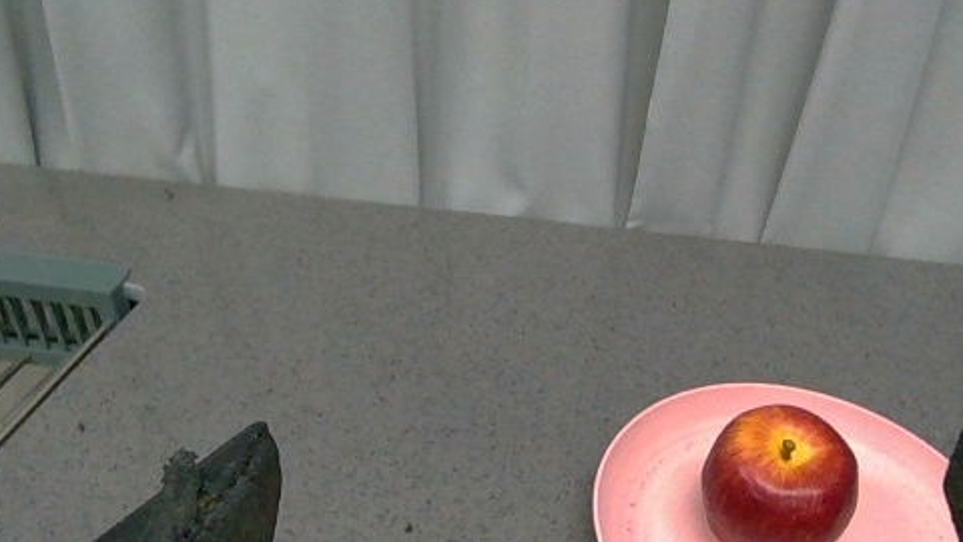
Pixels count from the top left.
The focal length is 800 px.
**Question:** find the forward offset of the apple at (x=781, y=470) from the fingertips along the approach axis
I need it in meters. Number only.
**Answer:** 0.226

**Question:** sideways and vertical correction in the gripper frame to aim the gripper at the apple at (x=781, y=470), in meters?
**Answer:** right: 0.115; down: 0.204

